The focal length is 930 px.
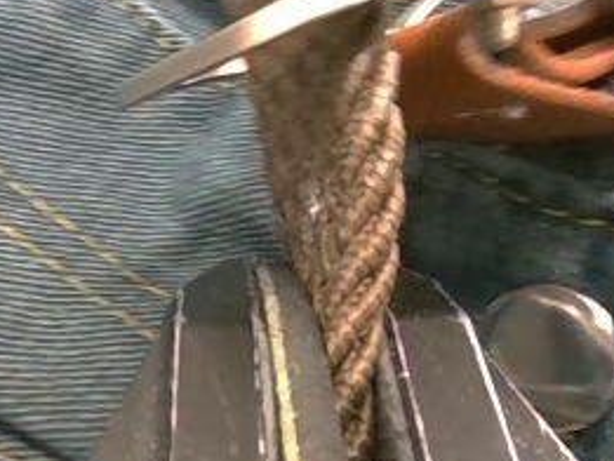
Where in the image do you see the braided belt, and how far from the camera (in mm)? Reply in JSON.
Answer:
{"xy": [321, 139], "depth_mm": 75}

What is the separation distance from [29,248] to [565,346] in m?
0.065

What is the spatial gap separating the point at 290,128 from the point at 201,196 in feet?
0.160

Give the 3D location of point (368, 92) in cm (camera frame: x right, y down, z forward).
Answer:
(0.5, -1.1, 7.4)

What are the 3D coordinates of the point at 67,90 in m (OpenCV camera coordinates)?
(-0.033, -0.019, 0.127)

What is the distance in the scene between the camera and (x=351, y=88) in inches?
2.90

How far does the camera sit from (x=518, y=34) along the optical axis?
0.086 meters

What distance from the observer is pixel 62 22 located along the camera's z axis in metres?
0.132

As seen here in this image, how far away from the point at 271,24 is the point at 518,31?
0.091 ft

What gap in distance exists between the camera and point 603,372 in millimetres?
98

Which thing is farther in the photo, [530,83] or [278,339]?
[530,83]

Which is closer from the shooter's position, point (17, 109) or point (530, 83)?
point (530, 83)

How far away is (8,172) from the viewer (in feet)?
0.394

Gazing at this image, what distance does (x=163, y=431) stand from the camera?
0.215 ft

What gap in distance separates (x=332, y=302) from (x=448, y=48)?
0.027m

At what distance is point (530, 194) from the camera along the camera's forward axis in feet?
0.352

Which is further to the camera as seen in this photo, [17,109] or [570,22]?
[17,109]

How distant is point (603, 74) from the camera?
0.318 ft
